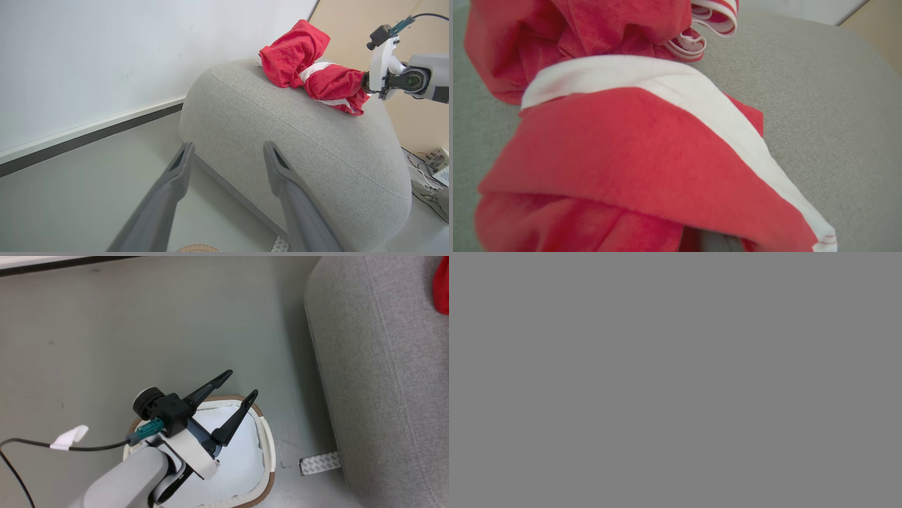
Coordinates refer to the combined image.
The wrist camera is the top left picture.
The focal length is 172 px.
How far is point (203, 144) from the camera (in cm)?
45.5
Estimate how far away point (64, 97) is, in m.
0.406
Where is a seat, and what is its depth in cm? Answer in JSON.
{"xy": [298, 140], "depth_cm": 33.4}
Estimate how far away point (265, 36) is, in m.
1.020
